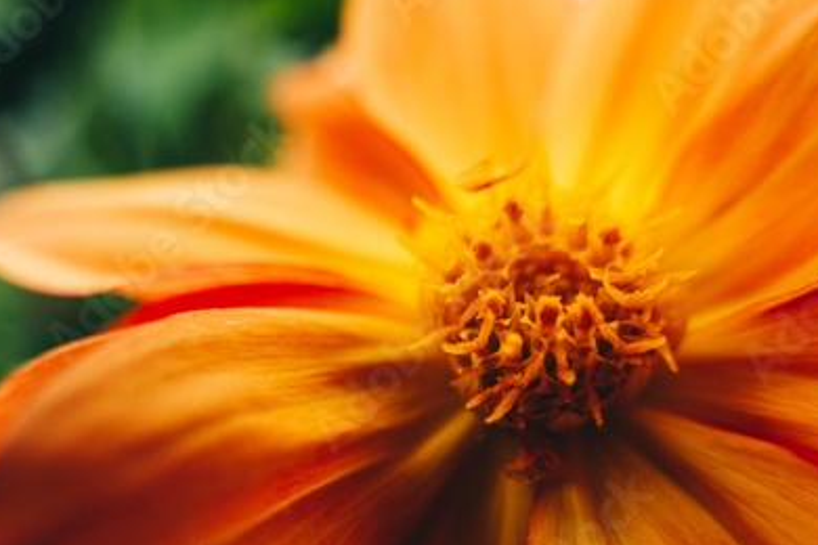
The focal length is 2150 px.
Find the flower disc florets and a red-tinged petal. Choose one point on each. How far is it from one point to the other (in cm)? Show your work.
Flower disc florets: at (550, 311), depth ≈ 14.1 cm
Red-tinged petal: at (181, 233), depth ≈ 15.5 cm
Offset in the image plane ≈ 2.7 cm
Depth offset = 15.5 − 14.1 = 1.4 cm
Distance = √(offset in the image plane² + depth offset²) = √(2.7² + 1.4²) = 3.0 cm
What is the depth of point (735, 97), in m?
0.144
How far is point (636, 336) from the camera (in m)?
0.143
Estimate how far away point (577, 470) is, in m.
0.142
